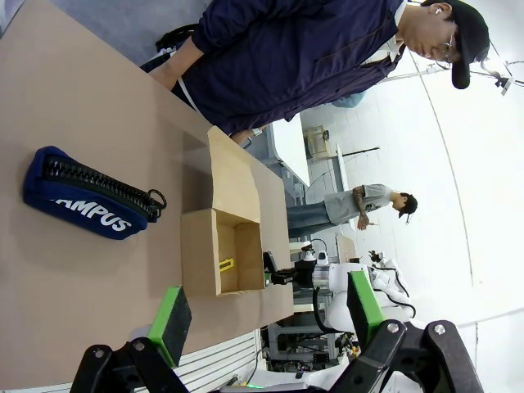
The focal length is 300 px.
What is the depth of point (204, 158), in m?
0.761
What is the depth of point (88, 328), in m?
0.367
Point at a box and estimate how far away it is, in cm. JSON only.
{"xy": [211, 243], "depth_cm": 59.1}
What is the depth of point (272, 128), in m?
1.337
